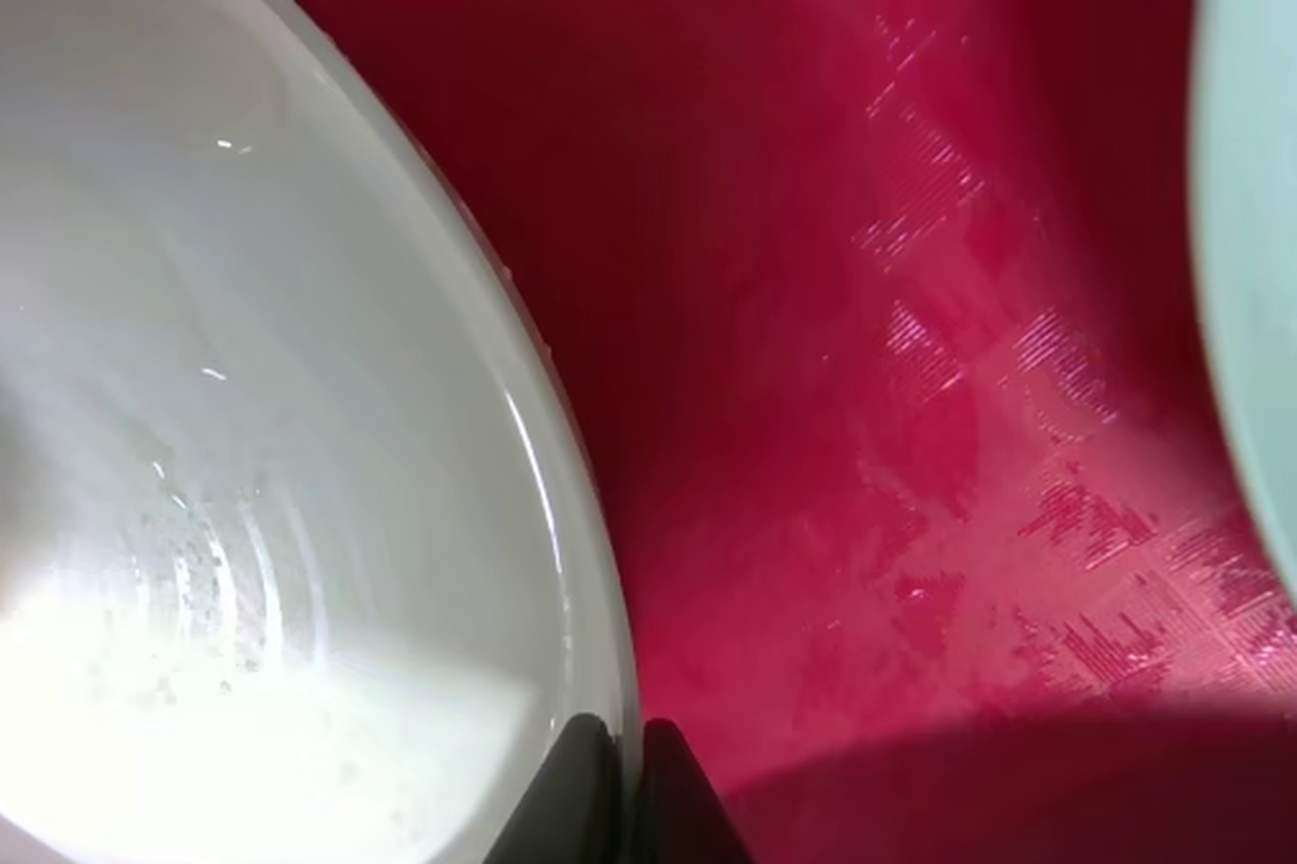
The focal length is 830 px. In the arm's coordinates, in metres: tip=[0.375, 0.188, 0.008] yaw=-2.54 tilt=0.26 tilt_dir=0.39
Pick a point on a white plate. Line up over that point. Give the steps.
White plate: at (214, 414)
Where the gripper would land: (645, 688)
Gap right in the image ≈ -0.054 m
Gap up in the image ≈ 0.034 m
Image right, in the arm's axes = (cos(yaw), sin(yaw)) = (cos(-2.54), sin(-2.54)) = (-0.824, -0.566)
Image up, in the arm's axes = (-sin(yaw), cos(yaw)) = (0.566, -0.824)
Move = gap right × image right + gap up × image up = -0.054 × (-0.824, -0.566) + 0.034 × (0.566, -0.824) = (0.064, 0.003) m
New position = tip + move = (0.375, 0.188) + (0.064, 0.003) = (0.439, 0.191) m
Length of the move = √(0.064² + 0.003²) = 0.064 m
Lined up already (within 0.02 m)? 0.064 ≥ 0.02, so no
